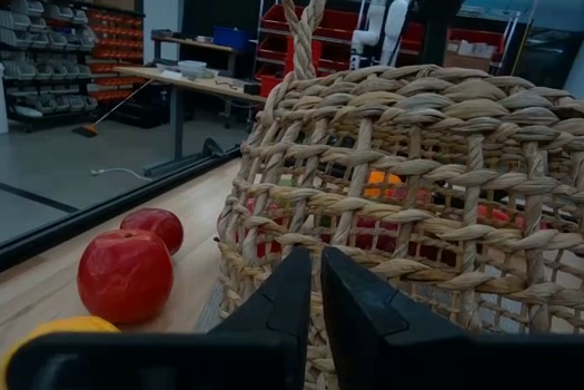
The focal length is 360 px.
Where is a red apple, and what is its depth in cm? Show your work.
Position in the image: (125, 273)
Endpoints: (78, 276), (172, 276)
Span in pixels = 172 - 78 = 94 px
True span ≈ 7.3 cm
Depth = focal length · true span / span in pixels = 360 · 7.3 / 94 = 28.0 cm
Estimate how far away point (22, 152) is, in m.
2.620
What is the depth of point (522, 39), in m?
3.931
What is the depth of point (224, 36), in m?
4.065
